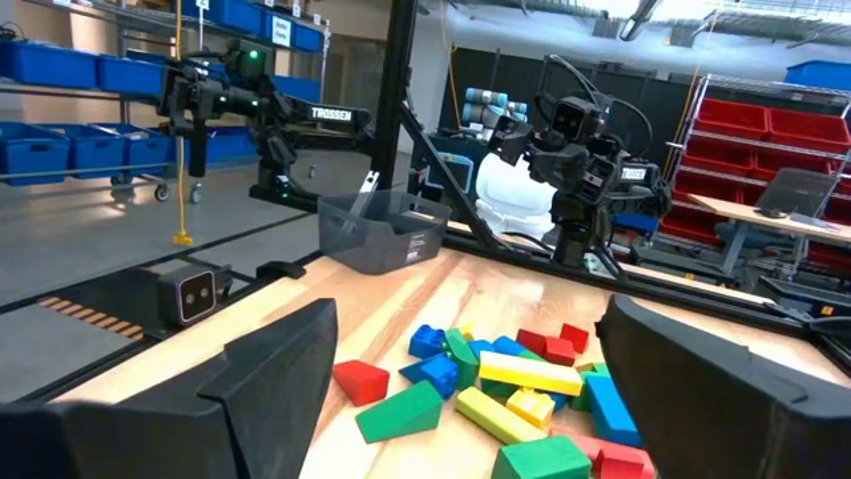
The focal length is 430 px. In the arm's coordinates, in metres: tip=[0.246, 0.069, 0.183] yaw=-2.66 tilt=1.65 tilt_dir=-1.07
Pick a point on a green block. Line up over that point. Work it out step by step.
Green block: at (406, 414)
Spot straight below the gripper: below the picture
Error right in the picture ≈ -0.002 m
Error up in the picture ≈ 0.185 m
Picture right, in the arm's axes = (cos(yaw), sin(yaw)) = (cos(-2.66), sin(-2.66)) = (-0.886, -0.463)
Picture up, in the arm's axes = (-sin(yaw), cos(yaw)) = (0.463, -0.886)
Move = error right · picture right + error up · picture up = -0.002 · (-0.886, -0.463) + 0.185 · (0.463, -0.886) = (0.087, -0.163) m
New position = tip + move = (0.246, 0.069) + (0.087, -0.163) = (0.333, -0.094) m
Length of the move = √(0.087² + (-0.163)²) = 0.185 m
Lined up already (within 0.02 m)? 0.185 ≥ 0.02, so no
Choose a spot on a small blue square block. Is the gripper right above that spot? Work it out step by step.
Small blue square block: at (613, 421)
Spot straight below the gripper: below the picture
Error right in the picture ≈ 0.165 m
Error up in the picture ≈ 0.193 m
Picture right, in the arm's axes = (cos(yaw), sin(yaw)) = (cos(-2.66), sin(-2.66)) = (-0.886, -0.463)
Picture up, in the arm's axes = (-sin(yaw), cos(yaw)) = (0.463, -0.886)
Move = error right · picture right + error up · picture up = 0.165 · (-0.886, -0.463) + 0.193 · (0.463, -0.886) = (-0.057, -0.247) m
New position = tip + move = (0.246, 0.069) + (-0.057, -0.247) = (0.189, -0.178) m
Length of the move = √((-0.057)² + (-0.247)²) = 0.253 m
Lined up (within 0.02 m)? 0.253 ≥ 0.02, so no
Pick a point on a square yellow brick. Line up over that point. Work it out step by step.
Square yellow brick: at (529, 405)
Spot straight below the gripper: below the picture
Error right in the picture ≈ 0.100 m
Error up in the picture ≈ 0.209 m
Picture right, in the arm's axes = (cos(yaw), sin(yaw)) = (cos(-2.66), sin(-2.66)) = (-0.886, -0.463)
Picture up, in the arm's axes = (-sin(yaw), cos(yaw)) = (0.463, -0.886)
Move = error right · picture right + error up · picture up = 0.100 · (-0.886, -0.463) + 0.209 · (0.463, -0.886) = (0.008, -0.231) m
New position = tip + move = (0.246, 0.069) + (0.008, -0.231) = (0.254, -0.162) m
Length of the move = √(0.008² + (-0.231)²) = 0.231 m
Lined up already (within 0.02 m)? 0.231 ≥ 0.02, so no
